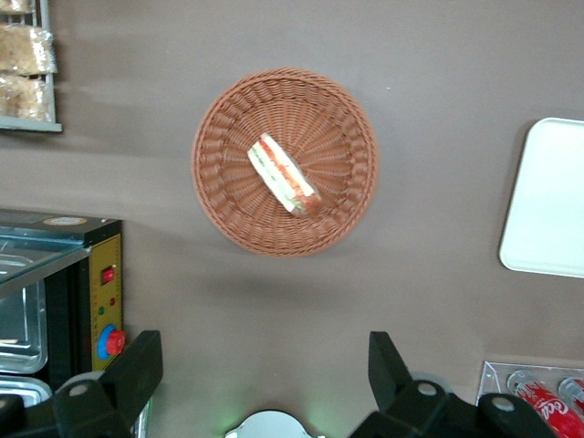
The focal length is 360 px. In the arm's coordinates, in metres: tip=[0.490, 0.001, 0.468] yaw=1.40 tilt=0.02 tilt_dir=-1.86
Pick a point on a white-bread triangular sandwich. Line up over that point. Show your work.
White-bread triangular sandwich: pixel (284, 173)
Going straight down, the gripper lands at: (292, 210)
Gap right in the image ≈ -0.009 m
Gap up in the image ≈ 0.065 m
Image right, in the arm's axes = (cos(yaw), sin(yaw)) = (cos(1.40), sin(1.40)) = (0.170, 0.985)
Image up, in the arm's axes = (-sin(yaw), cos(yaw)) = (-0.985, 0.170)
Move = gap right * image right + gap up * image up = -0.009 * (0.170, 0.985) + 0.065 * (-0.985, 0.170) = (-0.066, 0.002) m
New position = tip + move = (0.490, 0.001) + (-0.066, 0.002) = (0.424, 0.003) m
Distance to move = sqrt((-0.066)^2 + 0.002^2) = 0.066 m
Lined up before the move (within 0.02 m)? 0.066 >= 0.02, so no
